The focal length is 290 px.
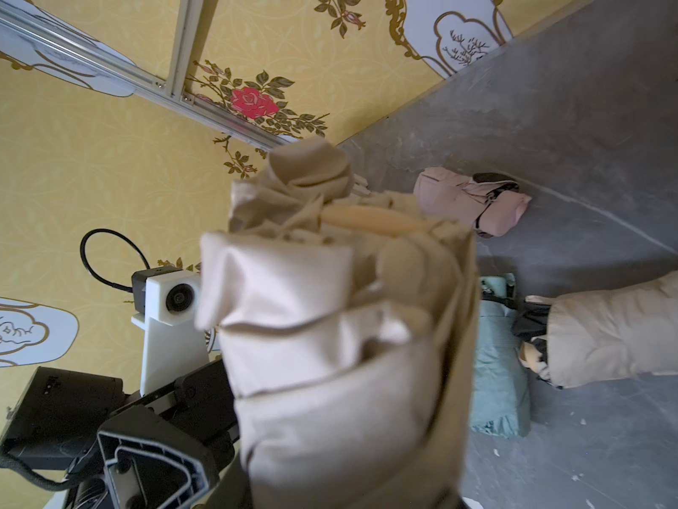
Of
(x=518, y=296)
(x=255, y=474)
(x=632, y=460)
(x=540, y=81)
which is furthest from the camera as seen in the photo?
(x=540, y=81)

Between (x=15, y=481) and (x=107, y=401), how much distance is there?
1.925 ft

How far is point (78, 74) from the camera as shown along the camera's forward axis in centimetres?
57.4

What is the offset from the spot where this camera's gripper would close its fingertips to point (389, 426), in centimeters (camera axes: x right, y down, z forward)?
(1.2, -2.0, -3.9)

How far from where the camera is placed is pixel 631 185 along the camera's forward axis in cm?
29.0

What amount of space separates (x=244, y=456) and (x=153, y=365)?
184 mm

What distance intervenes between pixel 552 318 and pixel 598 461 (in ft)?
0.422

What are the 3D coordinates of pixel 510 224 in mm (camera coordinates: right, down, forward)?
(199, -32, 339)

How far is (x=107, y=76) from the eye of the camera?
1.971 ft

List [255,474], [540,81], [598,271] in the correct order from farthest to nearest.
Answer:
1. [540,81]
2. [598,271]
3. [255,474]

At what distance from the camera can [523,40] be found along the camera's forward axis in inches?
16.38

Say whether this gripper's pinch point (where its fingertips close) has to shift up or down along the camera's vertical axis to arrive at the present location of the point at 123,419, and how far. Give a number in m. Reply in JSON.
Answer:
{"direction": "down", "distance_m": 0.037}

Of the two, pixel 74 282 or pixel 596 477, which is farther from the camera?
pixel 74 282

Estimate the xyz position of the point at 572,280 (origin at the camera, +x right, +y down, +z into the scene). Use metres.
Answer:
(0.246, 0.026, 0.310)

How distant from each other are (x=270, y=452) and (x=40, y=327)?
773mm

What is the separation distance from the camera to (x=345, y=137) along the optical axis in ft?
2.444

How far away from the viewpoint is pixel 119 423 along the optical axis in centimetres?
15.7

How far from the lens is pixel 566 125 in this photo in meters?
0.347

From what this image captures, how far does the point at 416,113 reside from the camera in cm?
55.5

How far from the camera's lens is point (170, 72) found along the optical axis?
58.5 centimetres

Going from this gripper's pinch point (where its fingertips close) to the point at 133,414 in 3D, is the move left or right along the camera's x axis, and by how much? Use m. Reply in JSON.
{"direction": "left", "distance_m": 0.118}

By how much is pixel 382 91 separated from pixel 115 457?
0.624 meters

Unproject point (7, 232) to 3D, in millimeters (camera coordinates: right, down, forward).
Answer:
(-629, -38, 523)

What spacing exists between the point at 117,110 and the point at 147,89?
7.6 cm

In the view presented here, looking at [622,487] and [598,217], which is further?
[598,217]

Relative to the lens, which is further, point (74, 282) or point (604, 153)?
point (74, 282)

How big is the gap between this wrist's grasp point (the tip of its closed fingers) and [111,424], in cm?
14.6
